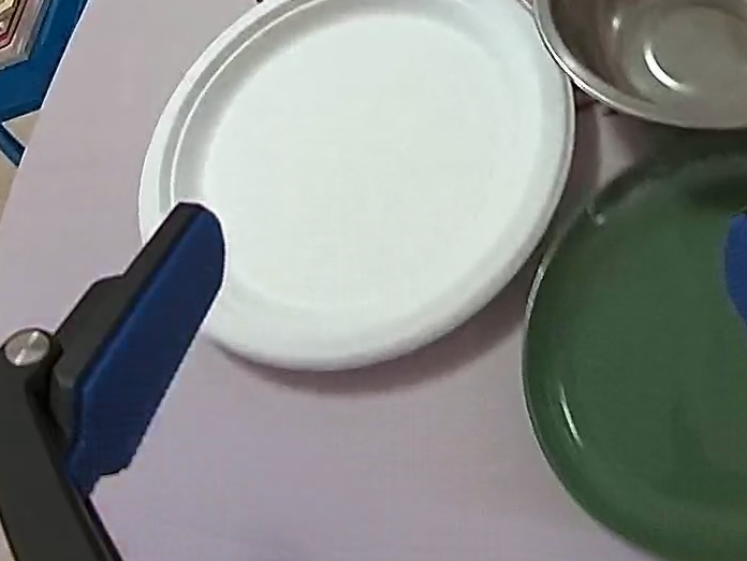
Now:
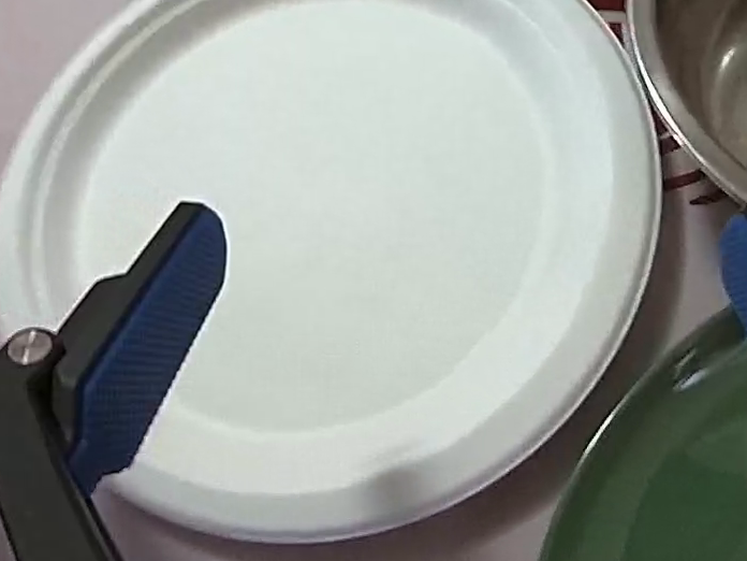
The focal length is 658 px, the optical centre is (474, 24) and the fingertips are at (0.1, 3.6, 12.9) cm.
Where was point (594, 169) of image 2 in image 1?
[531, 108]
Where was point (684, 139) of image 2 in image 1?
[583, 84]
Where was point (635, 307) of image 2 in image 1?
[563, 183]
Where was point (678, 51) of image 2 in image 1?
[572, 28]
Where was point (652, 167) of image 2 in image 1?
[566, 101]
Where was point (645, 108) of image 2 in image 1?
[558, 68]
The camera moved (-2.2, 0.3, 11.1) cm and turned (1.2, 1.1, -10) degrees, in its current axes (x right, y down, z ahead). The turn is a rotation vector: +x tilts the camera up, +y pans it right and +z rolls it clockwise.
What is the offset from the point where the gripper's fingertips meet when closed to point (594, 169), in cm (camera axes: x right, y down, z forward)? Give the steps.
Match in image 1: (531, 108)
Lens distortion: small
Without the rotation = (531, 108) rotated by (-1.2, -1.1, 10) degrees = (502, 129)
Shift in x = 502 - 594 = -92 px
Pixels from centre = 502 - 474 = 28 px
Depth = (focal length * move right - pixels from centre * move ahead) / shift = (658 * (-2.2) - 28 * 11.1) / (-92) = (-1447.6 - 310.8) / (-92) = -1758.4 / (-92) = 19.1 cm
Right of the camera = (x - centre x) * depth / focal length = (594 - 474) * 19.1 / 658 = 3.5 cm
Down from the camera = (y - centre y) * depth / focal length = (169 - 24) * 19.1 / 658 = 4.2 cm
Offset = (right, down, depth) - fingertips = (3.5, 4.2, 19.1) - (0.1, 3.6, 12.9) = (3.4, 0.6, 6.2) cm
Is that point where the fingertips would close? no
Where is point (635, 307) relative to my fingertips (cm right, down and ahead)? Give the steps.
Match in image 1: (563, 183)
Lens distortion: too large to triangulate
Depth by eye ≈ 15.8 cm
Right of the camera ≈ 4.3 cm
Down from the camera ≈ 7.4 cm
Offset = (right, down, depth) - fingertips = (4.3, 7.4, 15.8) - (0.1, 3.6, 12.9) = (4.2, 3.8, 2.9) cm
Is that point where the fingertips would close? no
